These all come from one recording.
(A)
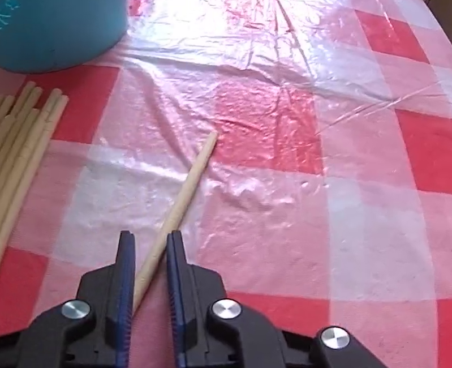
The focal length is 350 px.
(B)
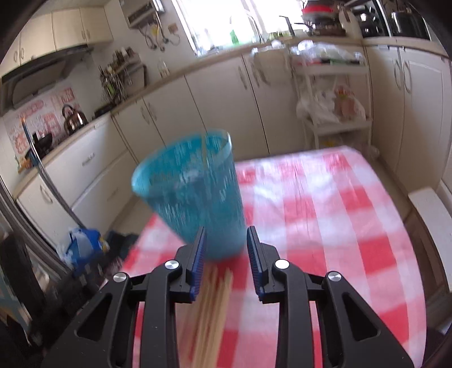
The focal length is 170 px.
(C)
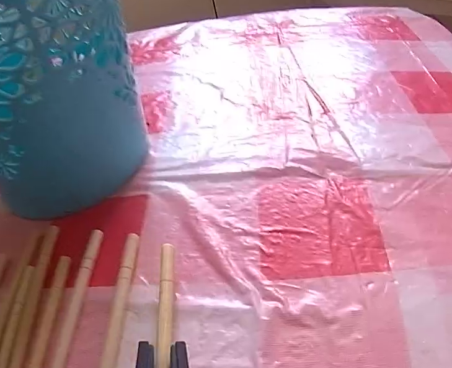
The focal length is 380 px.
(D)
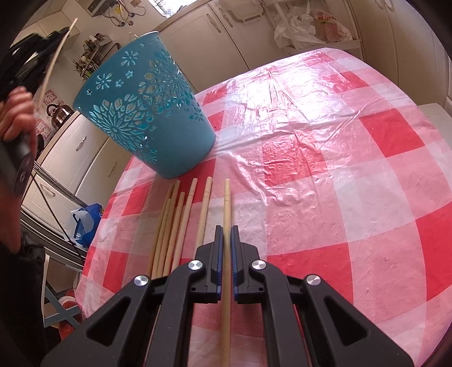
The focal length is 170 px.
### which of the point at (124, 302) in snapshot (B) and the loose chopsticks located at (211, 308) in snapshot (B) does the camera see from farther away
the loose chopsticks located at (211, 308) in snapshot (B)

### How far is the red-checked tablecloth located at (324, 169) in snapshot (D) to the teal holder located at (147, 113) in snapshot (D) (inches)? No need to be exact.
6 inches

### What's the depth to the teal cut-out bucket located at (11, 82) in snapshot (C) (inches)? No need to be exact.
5 inches

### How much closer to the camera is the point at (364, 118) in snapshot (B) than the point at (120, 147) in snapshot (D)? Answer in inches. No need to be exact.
24 inches

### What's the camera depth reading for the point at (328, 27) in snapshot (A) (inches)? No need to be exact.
9 inches

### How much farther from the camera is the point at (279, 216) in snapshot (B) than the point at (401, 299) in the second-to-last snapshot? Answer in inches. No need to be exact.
6 inches

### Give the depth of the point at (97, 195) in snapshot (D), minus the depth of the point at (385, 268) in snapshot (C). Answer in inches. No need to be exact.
33 inches

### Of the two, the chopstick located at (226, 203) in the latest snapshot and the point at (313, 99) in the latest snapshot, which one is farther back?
the point at (313, 99) in the latest snapshot

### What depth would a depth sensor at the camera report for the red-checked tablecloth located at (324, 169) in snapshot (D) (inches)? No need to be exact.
5 inches

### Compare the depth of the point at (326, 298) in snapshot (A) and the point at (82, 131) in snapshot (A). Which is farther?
the point at (82, 131) in snapshot (A)

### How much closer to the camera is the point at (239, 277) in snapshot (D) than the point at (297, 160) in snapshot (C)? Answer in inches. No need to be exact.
5 inches

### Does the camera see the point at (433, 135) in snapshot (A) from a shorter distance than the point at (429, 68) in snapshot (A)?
yep

